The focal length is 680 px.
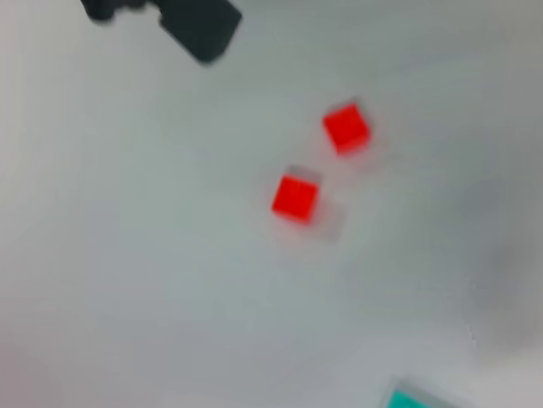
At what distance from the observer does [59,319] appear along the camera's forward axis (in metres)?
0.295

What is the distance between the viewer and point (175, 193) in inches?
11.93

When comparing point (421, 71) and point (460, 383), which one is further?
point (421, 71)

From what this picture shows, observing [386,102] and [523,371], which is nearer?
[523,371]

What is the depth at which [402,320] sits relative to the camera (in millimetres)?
278

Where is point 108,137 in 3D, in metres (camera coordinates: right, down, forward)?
(-0.075, -0.030, 0.314)

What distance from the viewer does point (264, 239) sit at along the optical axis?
0.293 meters

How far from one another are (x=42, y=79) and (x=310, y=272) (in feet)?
0.515

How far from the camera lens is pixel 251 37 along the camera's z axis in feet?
1.044

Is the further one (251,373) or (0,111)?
(0,111)

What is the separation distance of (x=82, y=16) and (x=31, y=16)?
2.6 cm

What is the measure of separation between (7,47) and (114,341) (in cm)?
15.3

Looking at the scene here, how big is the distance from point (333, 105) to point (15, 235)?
15.3 centimetres

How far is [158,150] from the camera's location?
309 millimetres

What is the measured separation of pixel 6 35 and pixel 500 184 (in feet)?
0.789

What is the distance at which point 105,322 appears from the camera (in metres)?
0.292

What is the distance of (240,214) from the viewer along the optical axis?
0.975 ft

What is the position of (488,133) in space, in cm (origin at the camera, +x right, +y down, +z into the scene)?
(9.3, -3.0, 29.4)

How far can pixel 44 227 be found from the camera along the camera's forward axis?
0.306 m

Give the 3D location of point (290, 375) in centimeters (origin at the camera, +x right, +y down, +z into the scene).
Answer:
(0.7, 6.9, 27.8)

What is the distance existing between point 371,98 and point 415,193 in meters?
0.048
